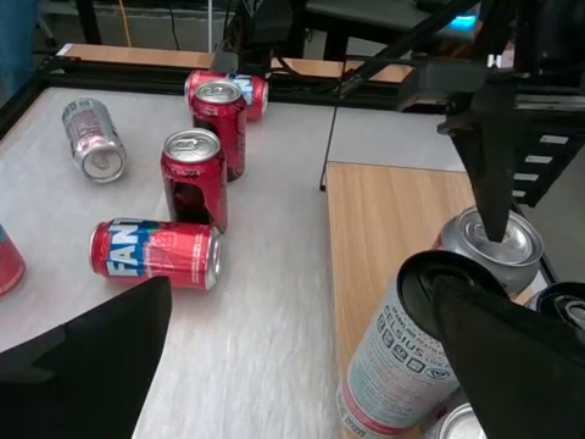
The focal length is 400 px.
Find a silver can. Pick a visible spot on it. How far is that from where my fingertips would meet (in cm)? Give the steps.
Where the fingertips would meet: at (298, 292), depth ≈ 11.0 cm
Silver can: at (96, 145), depth ≈ 47.8 cm
Forward = object depth - fingertip depth = 47.8 - 11.0 = 36.8 cm
Right of the fingertips ≈ -21.0 cm
Down from the fingertips ≈ -11.3 cm
Straight-line distance = sqrt(forward^2 + right^2 + down^2) = sqrt(36.8^2 + (-21.0)^2 + (-11.3)^2) = 43.9 cm
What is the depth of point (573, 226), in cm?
160.9
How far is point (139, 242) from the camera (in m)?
0.373
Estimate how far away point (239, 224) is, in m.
0.481
